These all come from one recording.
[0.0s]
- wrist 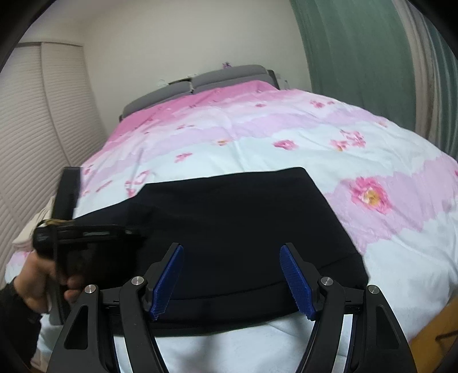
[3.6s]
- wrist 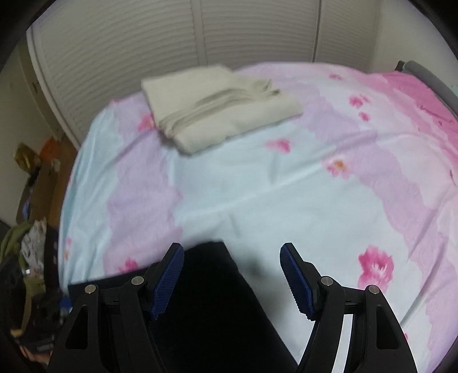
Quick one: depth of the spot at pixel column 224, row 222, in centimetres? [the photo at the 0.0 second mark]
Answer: about 23.7 centimeters
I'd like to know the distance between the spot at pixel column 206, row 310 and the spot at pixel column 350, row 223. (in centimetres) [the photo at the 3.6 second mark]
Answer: about 20.1 centimeters
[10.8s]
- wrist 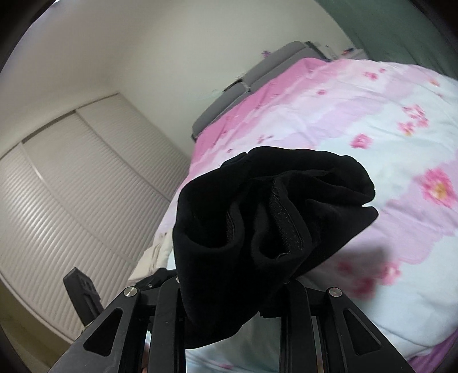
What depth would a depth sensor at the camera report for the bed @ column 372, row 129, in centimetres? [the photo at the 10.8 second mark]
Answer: about 32.3 centimeters
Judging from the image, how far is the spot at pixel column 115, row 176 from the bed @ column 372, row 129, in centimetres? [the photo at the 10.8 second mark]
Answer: about 197.5 centimeters
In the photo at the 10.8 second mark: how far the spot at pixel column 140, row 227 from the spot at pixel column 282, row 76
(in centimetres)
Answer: about 191.1 centimeters
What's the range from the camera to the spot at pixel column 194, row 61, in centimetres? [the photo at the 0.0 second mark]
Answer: about 166.1 centimeters
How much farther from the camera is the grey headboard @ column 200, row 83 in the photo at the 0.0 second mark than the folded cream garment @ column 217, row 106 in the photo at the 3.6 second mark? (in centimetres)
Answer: 139.2 centimeters
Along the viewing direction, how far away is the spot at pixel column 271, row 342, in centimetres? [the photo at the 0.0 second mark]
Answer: about 11.7 centimeters
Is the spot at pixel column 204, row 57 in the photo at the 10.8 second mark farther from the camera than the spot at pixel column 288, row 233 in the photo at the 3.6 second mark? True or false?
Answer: true
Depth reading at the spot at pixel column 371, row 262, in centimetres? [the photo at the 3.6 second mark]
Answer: about 15.5 centimeters
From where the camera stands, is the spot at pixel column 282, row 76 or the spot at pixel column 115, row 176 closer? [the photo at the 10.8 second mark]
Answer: the spot at pixel column 282, row 76
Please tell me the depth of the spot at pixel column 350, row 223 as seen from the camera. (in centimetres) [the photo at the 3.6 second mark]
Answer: about 19.1 centimeters
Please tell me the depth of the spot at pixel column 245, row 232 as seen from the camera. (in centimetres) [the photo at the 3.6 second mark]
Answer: about 20.8 centimeters
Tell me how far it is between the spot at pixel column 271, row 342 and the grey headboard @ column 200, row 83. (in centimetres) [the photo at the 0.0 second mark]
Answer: about 211.6 centimeters
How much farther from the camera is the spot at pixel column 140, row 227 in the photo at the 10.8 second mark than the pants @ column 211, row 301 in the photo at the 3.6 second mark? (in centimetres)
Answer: 137.9 centimeters
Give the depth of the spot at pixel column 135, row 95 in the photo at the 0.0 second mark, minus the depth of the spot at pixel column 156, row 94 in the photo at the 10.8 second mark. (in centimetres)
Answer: -31.3 centimeters
